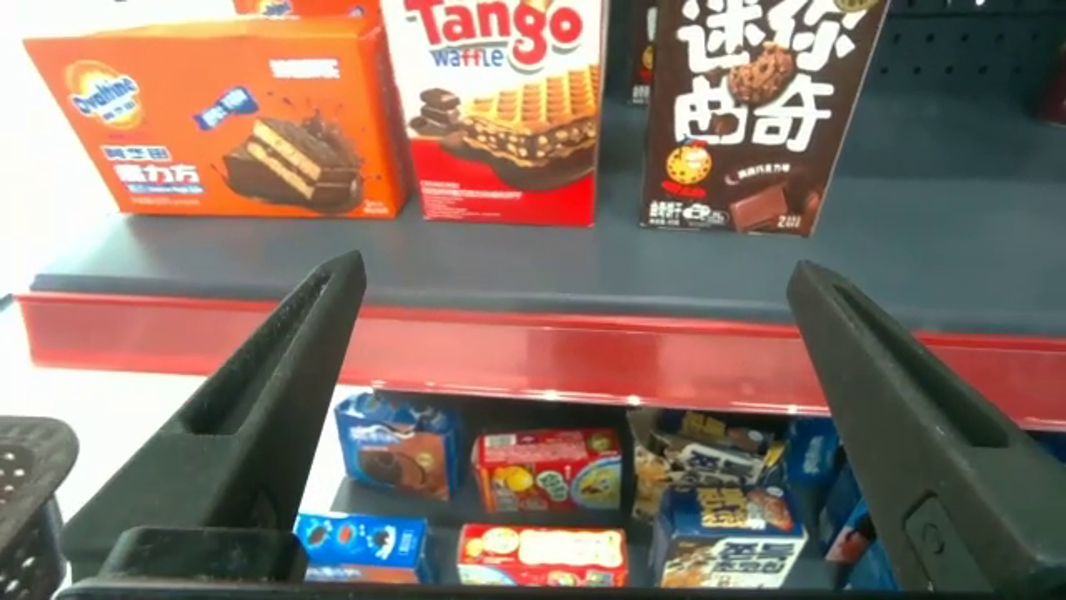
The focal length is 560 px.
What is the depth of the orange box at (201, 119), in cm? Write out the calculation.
Actual size ≈ 17.0 cm
Edge pixels: (70, 121), (388, 117)
Apparent size = √((388 − 70)² + (121 − 117)²) = 318 px
Distance = focal length × actual size ÷ apparent size = 560 × 17.0 ÷ 318 = 29.9 cm
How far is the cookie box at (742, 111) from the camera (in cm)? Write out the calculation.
Actual size ≈ 9.2 cm
Edge pixels: (648, 105), (850, 119)
Apparent size = √((850 − 648)² + (119 − 105)²) = 202 px
Distance = focal length × actual size ÷ apparent size = 560 × 9.2 ÷ 202 = 25.5 cm
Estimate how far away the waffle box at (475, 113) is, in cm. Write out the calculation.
Actual size ≈ 9.7 cm
Edge pixels: (402, 113), (600, 113)
Apparent size = 600 − 402 = 198 px
Distance = focal length × actual size ÷ apparent size = 560 × 9.7 ÷ 198 = 27.4 cm
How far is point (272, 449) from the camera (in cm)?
8.5
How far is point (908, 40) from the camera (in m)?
0.431
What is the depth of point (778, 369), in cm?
24.8
